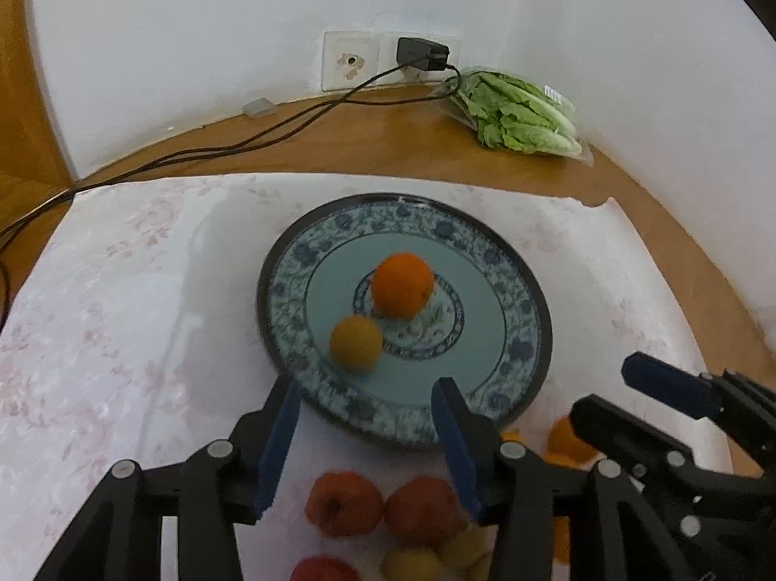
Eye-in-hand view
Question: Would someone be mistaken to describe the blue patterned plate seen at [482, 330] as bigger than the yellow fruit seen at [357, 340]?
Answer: no

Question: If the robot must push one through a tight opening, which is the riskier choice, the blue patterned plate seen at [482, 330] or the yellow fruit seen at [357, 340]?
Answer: the blue patterned plate

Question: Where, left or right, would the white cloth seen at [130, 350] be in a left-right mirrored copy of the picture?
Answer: right

